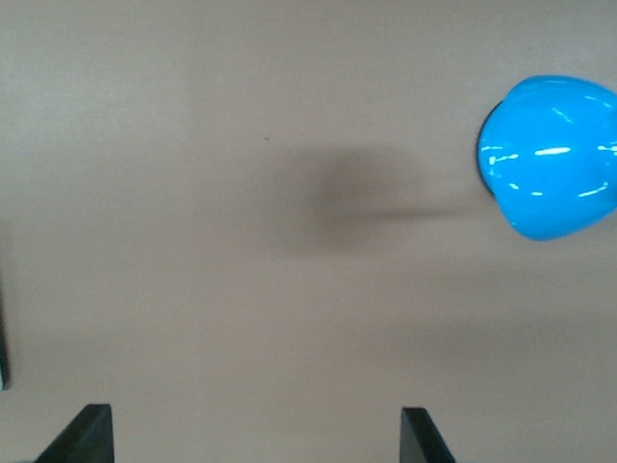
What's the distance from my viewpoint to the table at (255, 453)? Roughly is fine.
It's 61 cm away.
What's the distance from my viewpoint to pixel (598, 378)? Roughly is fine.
It's 62 cm away.
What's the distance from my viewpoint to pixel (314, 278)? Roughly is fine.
It's 58 cm away.
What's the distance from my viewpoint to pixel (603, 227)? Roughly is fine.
It's 59 cm away.
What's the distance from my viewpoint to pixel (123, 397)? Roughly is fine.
It's 59 cm away.
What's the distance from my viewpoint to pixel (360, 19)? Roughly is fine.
It's 54 cm away.
